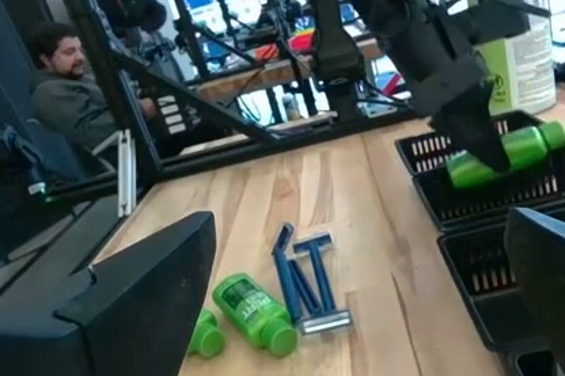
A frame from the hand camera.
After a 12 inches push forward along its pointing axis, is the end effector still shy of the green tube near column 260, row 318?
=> No
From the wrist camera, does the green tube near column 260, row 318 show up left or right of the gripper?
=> left
